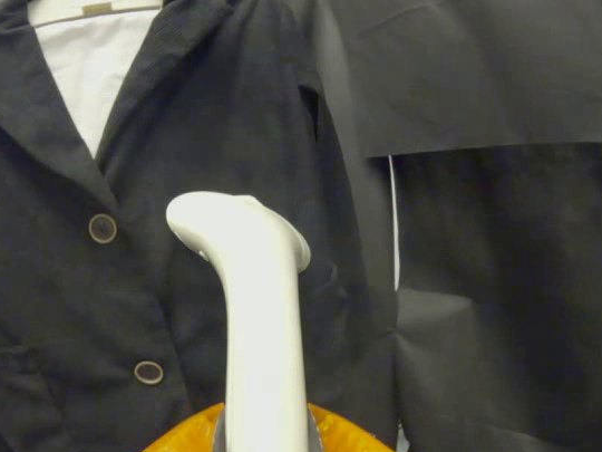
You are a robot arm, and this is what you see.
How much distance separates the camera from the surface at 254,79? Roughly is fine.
It's 0.29 metres away.
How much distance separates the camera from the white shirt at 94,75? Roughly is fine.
It's 0.24 metres away.
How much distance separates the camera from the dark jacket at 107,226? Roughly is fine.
It's 0.23 metres away.
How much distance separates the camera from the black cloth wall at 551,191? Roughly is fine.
It's 0.51 metres away.
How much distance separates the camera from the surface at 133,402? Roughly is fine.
It's 0.23 metres away.
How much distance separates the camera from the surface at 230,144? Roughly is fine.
It's 0.28 metres away.
